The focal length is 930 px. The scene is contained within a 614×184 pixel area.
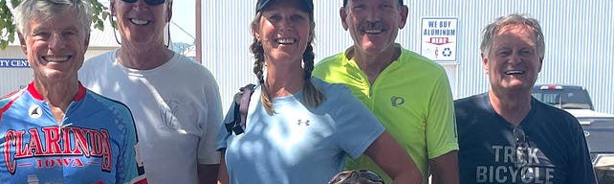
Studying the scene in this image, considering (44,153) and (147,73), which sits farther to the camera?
(147,73)

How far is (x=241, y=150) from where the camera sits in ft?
10.7

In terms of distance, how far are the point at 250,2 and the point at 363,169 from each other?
1923 centimetres

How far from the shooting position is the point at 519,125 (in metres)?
3.54

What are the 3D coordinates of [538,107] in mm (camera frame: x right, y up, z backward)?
(880, -62, -3597)

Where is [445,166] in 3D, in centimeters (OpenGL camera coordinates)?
(50, -27, -343)

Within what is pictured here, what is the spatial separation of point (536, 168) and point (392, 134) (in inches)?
21.2

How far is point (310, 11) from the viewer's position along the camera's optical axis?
3343mm

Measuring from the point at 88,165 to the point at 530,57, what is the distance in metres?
1.65

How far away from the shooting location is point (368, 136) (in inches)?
128

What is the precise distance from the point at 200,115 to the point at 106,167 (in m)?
0.58

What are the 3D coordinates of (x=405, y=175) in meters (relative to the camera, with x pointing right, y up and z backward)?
(0.34, -0.29, -3.27)

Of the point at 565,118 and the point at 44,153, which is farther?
the point at 565,118

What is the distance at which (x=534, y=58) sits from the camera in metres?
3.52

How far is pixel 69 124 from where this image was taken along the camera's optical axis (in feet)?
10.1

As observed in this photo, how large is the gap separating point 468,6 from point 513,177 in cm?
1963

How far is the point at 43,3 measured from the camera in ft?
9.97

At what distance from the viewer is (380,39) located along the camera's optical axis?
11.8ft

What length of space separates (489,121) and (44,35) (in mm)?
1674

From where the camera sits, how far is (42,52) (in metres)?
3.04
